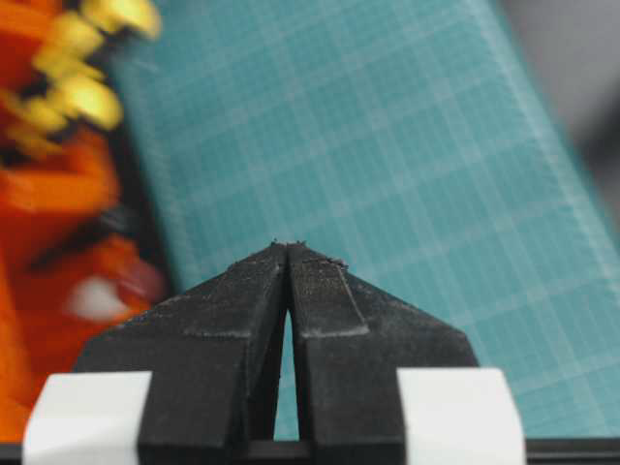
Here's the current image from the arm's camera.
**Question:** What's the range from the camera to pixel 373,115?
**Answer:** Pixel 373,115 sits about 0.449 m away.

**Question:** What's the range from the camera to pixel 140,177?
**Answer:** Pixel 140,177 sits about 0.498 m away.

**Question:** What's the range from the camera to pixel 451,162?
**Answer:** Pixel 451,162 sits about 0.426 m away.

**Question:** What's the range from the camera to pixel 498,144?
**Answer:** Pixel 498,144 sits about 0.419 m away.

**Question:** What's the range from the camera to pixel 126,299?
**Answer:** Pixel 126,299 sits about 0.294 m away.

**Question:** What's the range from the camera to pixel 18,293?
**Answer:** Pixel 18,293 sits about 0.350 m away.

